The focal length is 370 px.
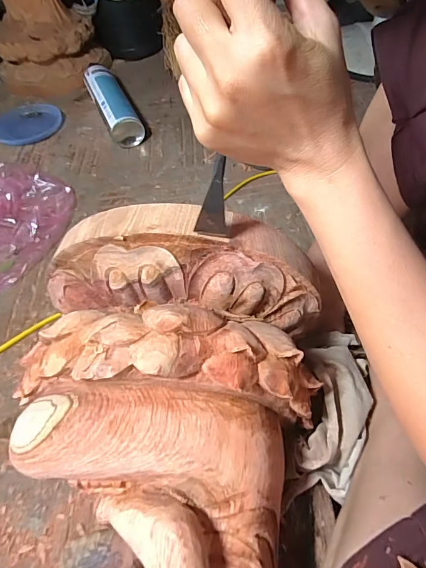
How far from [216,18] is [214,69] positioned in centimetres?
2.6

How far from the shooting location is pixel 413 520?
272mm

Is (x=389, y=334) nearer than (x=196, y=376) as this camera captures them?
Yes

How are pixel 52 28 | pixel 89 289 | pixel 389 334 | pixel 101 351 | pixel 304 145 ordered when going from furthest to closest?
pixel 52 28 > pixel 89 289 > pixel 101 351 > pixel 389 334 > pixel 304 145

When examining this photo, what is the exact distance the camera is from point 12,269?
614 millimetres

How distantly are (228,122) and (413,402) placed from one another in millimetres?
179

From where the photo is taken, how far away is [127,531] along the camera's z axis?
0.263m

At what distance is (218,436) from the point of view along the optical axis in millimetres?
265

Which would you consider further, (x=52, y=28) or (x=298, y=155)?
(x=52, y=28)

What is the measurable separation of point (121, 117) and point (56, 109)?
0.230 m

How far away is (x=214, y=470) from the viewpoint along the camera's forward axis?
0.262 metres

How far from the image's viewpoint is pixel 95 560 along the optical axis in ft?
1.144

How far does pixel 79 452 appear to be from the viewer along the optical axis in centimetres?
25.9

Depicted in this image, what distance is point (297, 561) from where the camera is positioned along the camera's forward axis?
14.30 inches

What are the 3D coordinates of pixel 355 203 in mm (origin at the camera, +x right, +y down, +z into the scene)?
(76, -45, 184)

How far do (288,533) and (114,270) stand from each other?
0.887ft

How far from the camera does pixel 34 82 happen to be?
85.4 cm

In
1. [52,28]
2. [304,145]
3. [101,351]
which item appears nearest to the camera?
[304,145]

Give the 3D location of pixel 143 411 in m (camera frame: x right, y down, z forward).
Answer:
(-0.038, 0.069, 0.265)

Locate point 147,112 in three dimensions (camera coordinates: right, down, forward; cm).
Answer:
(-14.2, -39.8, 80.0)

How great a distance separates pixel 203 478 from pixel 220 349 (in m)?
0.072

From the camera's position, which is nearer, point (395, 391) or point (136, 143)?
point (395, 391)

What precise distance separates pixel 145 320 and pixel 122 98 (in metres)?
0.659
